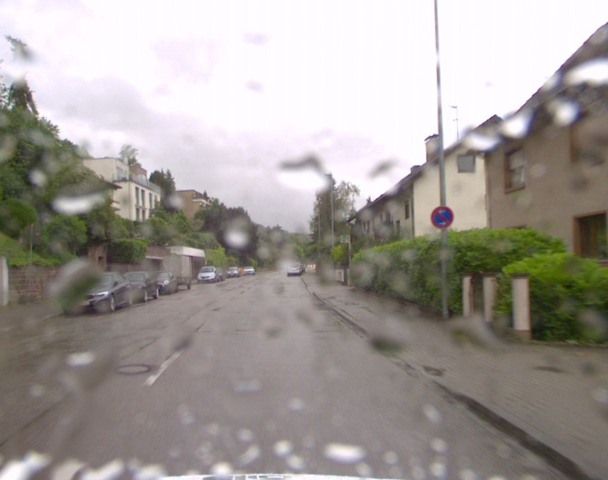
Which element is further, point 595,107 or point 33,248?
point 33,248

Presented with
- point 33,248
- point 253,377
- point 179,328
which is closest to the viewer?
point 253,377

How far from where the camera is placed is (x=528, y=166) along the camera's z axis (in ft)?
69.0

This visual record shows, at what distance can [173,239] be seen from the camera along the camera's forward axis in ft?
195

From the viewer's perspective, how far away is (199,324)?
14268 millimetres

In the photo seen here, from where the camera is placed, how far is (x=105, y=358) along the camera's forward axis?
908cm

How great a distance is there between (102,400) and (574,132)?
16.5m

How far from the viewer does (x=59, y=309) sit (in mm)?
21460

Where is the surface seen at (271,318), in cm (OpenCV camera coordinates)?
(-98, 213, 1512)

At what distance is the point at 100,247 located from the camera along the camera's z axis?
3633cm

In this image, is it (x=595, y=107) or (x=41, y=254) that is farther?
(x=41, y=254)

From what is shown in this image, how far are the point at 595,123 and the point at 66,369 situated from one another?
15.9 m

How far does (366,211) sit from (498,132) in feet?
124

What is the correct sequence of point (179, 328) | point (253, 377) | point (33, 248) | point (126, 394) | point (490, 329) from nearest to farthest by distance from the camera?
point (126, 394) → point (253, 377) → point (490, 329) → point (179, 328) → point (33, 248)

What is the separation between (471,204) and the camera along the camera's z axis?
40.4m

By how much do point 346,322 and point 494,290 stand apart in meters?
3.63

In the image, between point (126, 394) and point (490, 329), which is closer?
point (126, 394)

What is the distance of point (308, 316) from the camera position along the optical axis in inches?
629

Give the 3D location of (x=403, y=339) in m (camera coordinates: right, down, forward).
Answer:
(1.82, 1.89, 10.94)

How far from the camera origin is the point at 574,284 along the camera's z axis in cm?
1117

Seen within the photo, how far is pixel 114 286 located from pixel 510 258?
13743 mm

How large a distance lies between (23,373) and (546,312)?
9.40 m

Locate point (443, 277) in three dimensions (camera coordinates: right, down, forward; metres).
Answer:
(3.51, 0.99, 15.15)
